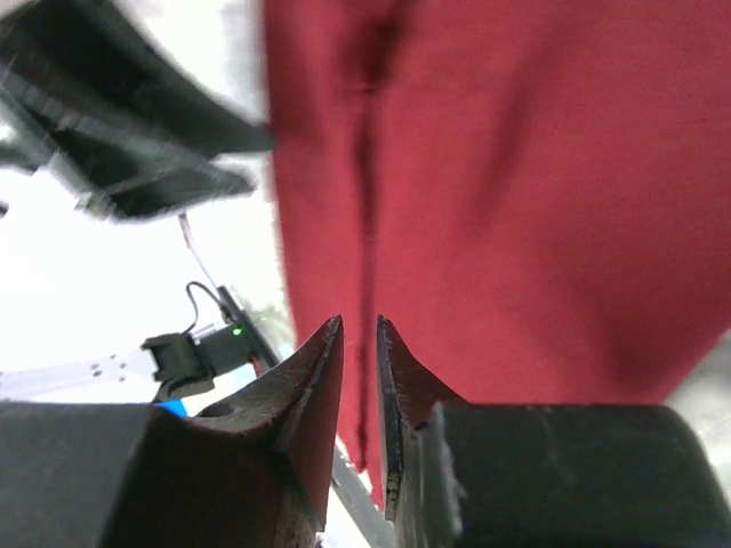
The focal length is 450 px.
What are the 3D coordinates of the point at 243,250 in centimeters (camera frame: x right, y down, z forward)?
(-14.8, -2.4, 50.6)

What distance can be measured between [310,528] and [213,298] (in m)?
0.697

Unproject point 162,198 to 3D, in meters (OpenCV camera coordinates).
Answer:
(-0.120, -0.042, 0.252)

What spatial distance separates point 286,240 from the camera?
0.337 metres

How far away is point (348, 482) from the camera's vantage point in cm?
50.4

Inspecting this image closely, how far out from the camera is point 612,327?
0.431ft

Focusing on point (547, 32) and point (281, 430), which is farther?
point (547, 32)

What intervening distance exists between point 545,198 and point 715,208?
45 mm

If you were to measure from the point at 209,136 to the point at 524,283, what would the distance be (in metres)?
0.199

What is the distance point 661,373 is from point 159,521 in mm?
134

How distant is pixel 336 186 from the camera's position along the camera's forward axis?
0.802 feet

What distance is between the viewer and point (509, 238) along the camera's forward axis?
15.4 centimetres

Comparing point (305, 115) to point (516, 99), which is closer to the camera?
point (516, 99)

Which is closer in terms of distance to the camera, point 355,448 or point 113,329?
point 355,448

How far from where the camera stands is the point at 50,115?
0.207 metres

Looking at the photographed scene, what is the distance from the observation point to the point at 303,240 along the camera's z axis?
0.313 metres

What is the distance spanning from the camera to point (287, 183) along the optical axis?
0.975ft
